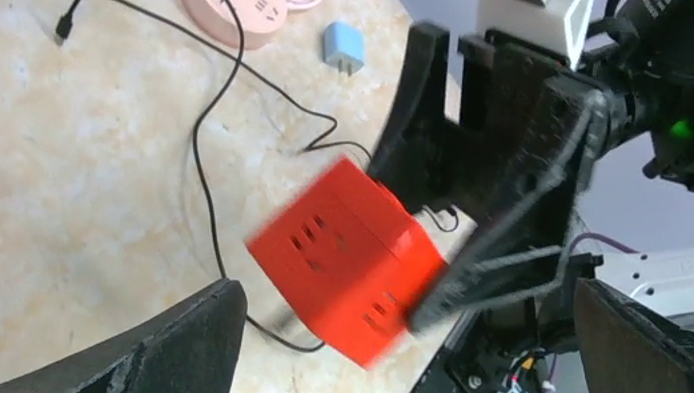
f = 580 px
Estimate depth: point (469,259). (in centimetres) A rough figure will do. 24
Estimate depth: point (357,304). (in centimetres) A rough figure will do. 23
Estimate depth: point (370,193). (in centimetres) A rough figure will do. 24
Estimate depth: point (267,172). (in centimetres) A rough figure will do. 55
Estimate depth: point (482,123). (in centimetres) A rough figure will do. 29
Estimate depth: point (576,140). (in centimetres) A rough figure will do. 22
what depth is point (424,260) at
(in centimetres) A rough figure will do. 23
